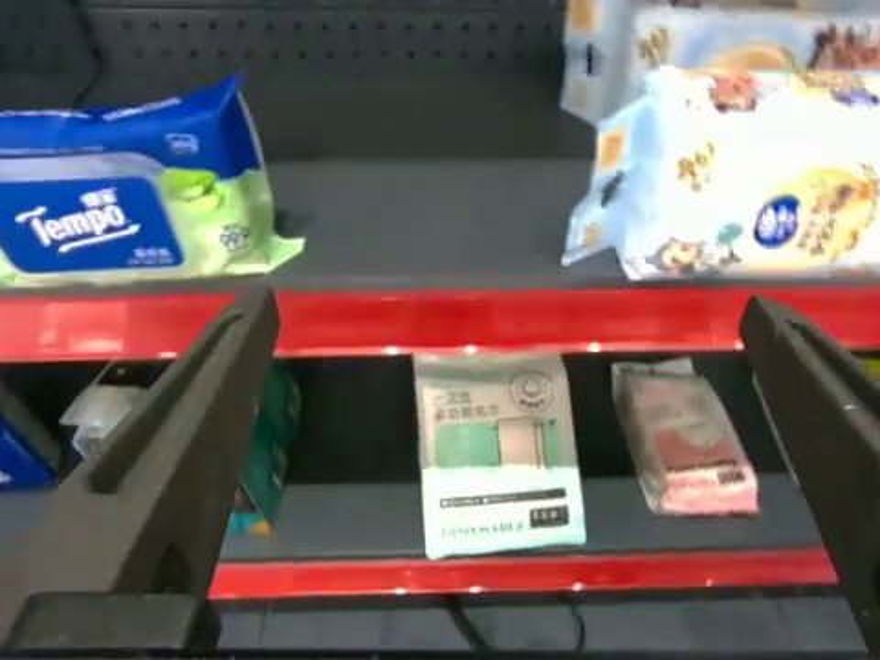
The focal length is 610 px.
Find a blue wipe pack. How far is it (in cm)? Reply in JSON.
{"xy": [94, 184], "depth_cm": 30.9}
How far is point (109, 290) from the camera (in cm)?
35.0
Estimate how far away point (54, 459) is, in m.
0.69
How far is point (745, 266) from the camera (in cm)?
35.5
